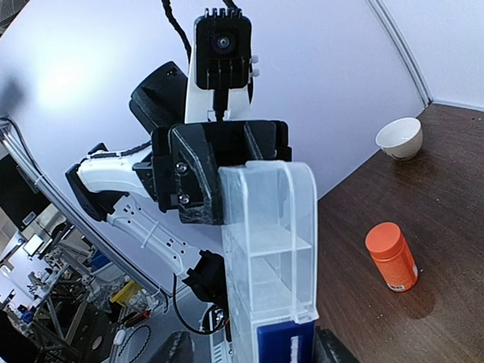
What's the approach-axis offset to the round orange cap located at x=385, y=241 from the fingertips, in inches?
It's 8.4 inches.

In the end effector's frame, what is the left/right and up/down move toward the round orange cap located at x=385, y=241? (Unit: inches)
Go 7.0 inches to the right and 3.9 inches down.

